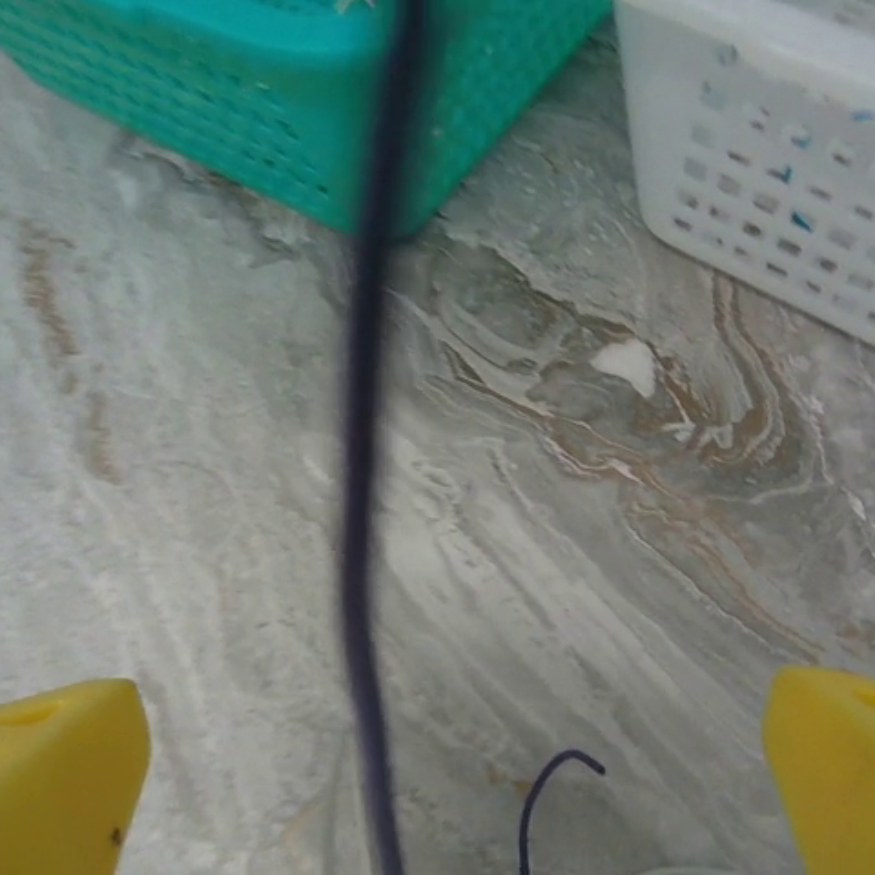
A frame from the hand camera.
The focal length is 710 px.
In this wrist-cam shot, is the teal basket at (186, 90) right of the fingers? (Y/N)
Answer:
N.
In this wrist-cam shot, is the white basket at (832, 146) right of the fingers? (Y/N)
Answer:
Y.
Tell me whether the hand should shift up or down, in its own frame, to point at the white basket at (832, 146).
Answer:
Up.
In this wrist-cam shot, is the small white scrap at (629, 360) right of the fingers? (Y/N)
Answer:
Y.
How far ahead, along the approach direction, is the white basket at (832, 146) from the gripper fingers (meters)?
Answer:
~0.099 meters.
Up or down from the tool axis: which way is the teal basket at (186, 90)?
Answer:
Up.
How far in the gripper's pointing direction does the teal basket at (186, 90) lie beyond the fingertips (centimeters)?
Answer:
~16.3 centimeters.
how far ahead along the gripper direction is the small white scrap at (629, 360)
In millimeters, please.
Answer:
~146 millimeters.
